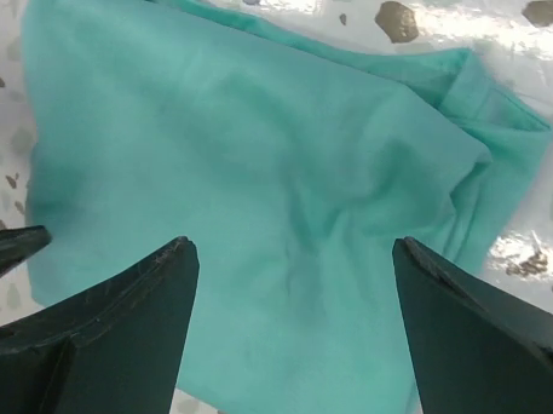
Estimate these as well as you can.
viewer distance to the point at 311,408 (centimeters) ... 26
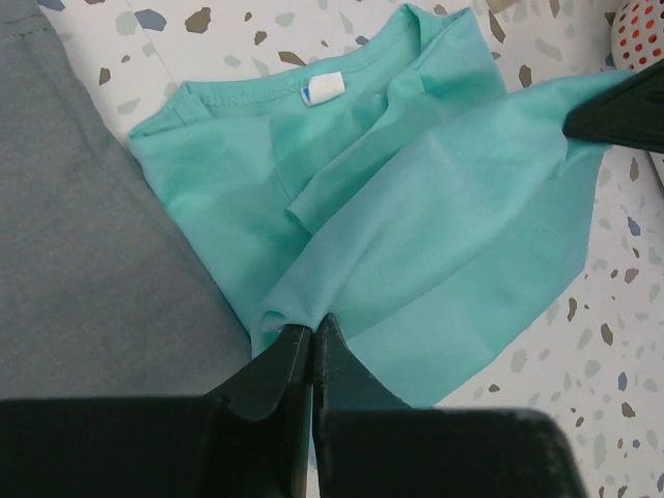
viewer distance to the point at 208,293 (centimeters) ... 21
